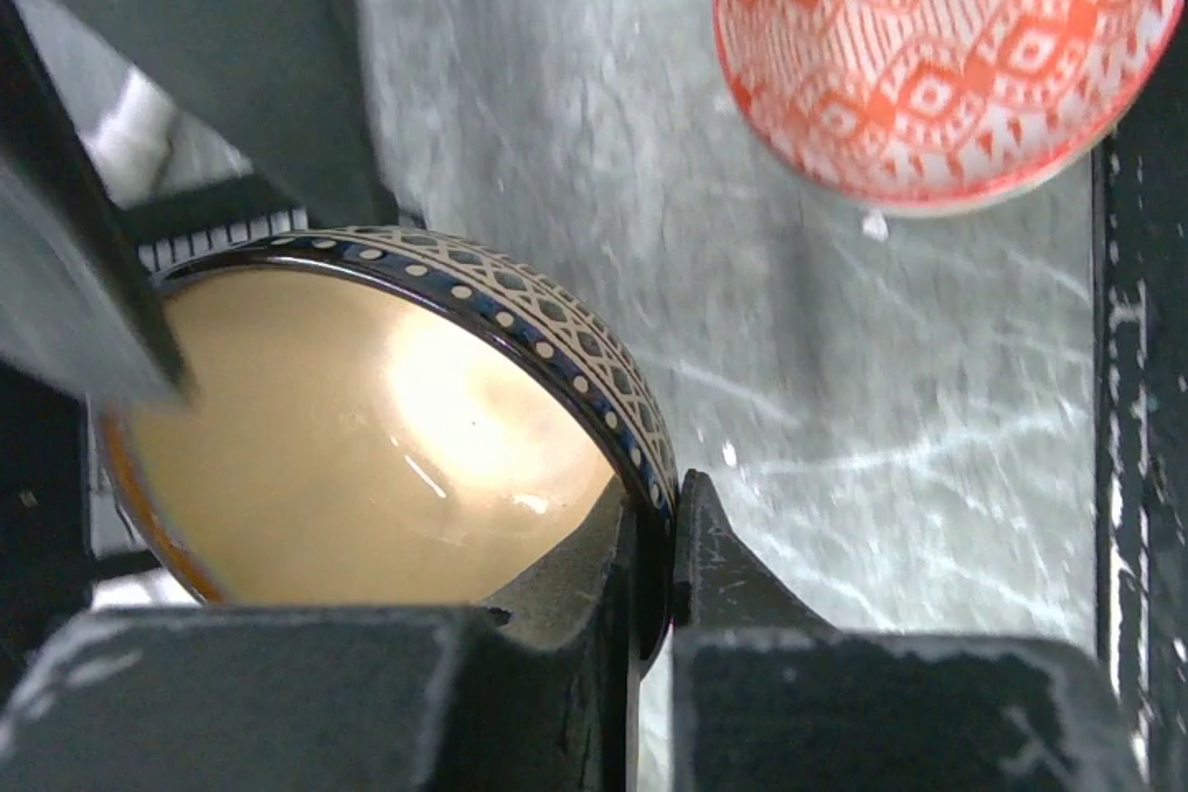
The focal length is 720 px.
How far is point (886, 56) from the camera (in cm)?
22.9
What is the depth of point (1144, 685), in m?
0.23
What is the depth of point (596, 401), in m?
0.11
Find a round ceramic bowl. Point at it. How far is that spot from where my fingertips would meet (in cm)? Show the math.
Where the fingertips would meet: at (668, 484), depth ≈ 14.9 cm
Round ceramic bowl: at (924, 103), depth ≈ 22.6 cm
Ahead = object depth - fingertip depth = 22.6 - 14.9 = 7.7 cm
Right of the fingertips ≈ 7.8 cm
Down from the fingertips ≈ -11.2 cm
Distance = sqrt(ahead^2 + right^2 + down^2) = sqrt(7.7^2 + 7.8^2 + (-11.2)^2) = 15.7 cm
